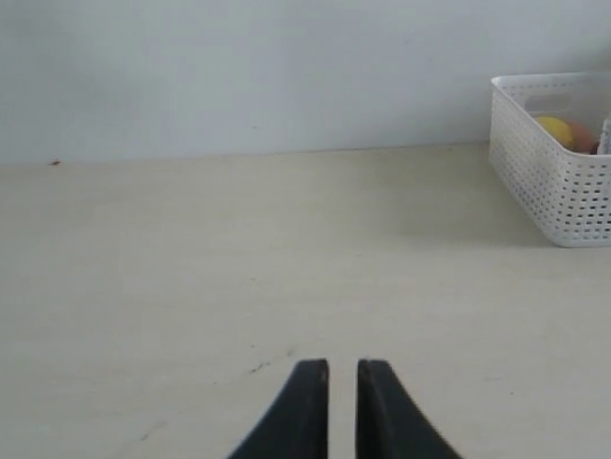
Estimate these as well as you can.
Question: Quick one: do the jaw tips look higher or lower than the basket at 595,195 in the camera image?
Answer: Lower

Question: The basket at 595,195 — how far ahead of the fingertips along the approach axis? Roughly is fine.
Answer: About 0.35 meters

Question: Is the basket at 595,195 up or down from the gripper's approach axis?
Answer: Down

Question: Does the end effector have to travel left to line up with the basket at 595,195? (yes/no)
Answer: No

